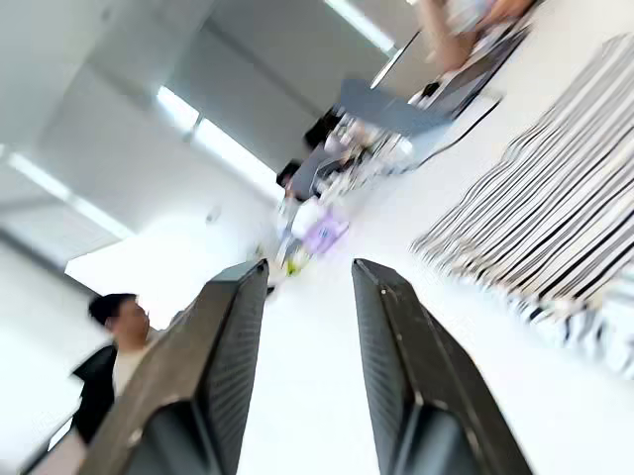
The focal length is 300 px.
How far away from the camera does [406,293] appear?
0.236ft

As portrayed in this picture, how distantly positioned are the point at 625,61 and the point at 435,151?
310 millimetres

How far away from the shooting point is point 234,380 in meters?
0.07

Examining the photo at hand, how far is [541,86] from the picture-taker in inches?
15.01

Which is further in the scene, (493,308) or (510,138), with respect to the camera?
(510,138)

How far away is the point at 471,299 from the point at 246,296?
0.22 m

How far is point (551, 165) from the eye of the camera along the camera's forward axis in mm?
266

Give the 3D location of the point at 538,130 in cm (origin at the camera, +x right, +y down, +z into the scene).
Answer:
(23.5, -13.3, 32.2)

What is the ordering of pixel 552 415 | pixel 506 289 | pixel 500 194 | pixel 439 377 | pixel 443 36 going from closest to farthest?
1. pixel 439 377
2. pixel 552 415
3. pixel 506 289
4. pixel 500 194
5. pixel 443 36

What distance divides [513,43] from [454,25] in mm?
313

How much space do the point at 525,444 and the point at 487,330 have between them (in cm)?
7.6

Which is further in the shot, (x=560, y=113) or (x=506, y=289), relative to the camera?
(x=560, y=113)

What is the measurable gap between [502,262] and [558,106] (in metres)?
0.21

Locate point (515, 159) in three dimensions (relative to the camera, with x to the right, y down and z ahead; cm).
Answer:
(21.0, -10.1, 32.1)

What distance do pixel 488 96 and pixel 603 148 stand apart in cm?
36.4

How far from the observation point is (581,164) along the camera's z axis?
237 millimetres

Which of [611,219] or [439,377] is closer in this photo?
[439,377]

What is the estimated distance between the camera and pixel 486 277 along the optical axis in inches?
9.47

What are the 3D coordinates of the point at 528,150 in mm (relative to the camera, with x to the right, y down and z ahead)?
(218, -108, 313)

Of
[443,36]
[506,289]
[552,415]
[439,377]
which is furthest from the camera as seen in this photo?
[443,36]

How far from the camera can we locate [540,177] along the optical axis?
10.61 inches

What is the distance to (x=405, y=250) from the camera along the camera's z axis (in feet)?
1.29

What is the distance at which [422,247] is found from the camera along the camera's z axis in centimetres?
36.2
